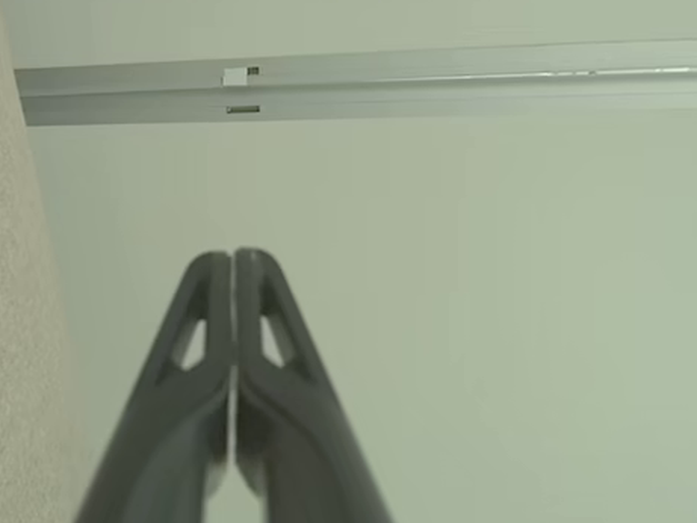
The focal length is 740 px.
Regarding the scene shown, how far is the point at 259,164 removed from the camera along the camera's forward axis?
2.625ft

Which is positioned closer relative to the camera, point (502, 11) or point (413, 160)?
point (502, 11)

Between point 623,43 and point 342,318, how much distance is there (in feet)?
1.393

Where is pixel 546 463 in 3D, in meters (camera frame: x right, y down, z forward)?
(0.273, 0.280, 1.104)

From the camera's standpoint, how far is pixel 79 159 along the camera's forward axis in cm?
77.8

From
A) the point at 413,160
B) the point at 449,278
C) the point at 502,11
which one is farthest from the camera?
the point at 449,278

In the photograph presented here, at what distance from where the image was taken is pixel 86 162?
0.781 metres

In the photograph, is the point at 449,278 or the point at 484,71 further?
the point at 449,278

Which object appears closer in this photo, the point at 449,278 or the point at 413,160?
the point at 413,160

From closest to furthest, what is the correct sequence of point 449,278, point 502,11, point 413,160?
point 502,11 → point 413,160 → point 449,278

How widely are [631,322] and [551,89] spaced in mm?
343

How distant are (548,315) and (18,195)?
710mm

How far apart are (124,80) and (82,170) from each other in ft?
0.398

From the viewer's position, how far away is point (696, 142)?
2.741 feet

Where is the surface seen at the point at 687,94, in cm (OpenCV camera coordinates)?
(33.5, -16.9, 79.8)

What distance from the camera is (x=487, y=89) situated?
0.765m

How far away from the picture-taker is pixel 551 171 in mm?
838

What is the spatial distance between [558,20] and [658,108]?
0.495 feet

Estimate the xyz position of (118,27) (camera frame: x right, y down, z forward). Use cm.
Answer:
(-22.1, -23.1, 69.4)

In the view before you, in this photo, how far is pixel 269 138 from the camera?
78.4cm

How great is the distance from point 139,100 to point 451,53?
31.7cm

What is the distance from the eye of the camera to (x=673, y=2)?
747mm

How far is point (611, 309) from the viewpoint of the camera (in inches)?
37.70
